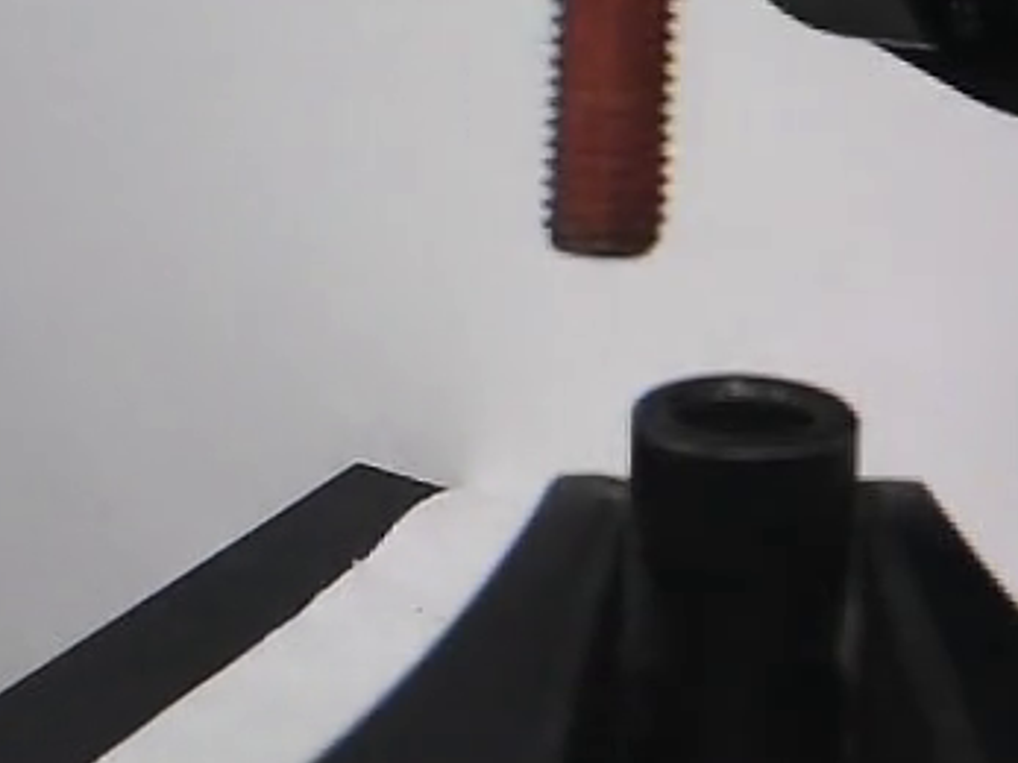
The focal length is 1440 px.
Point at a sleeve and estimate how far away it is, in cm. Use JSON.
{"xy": [737, 708], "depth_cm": 10.1}
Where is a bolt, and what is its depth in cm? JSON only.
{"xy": [605, 66], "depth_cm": 9.3}
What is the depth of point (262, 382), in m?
0.88
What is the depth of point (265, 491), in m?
0.91
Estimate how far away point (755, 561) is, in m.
0.10
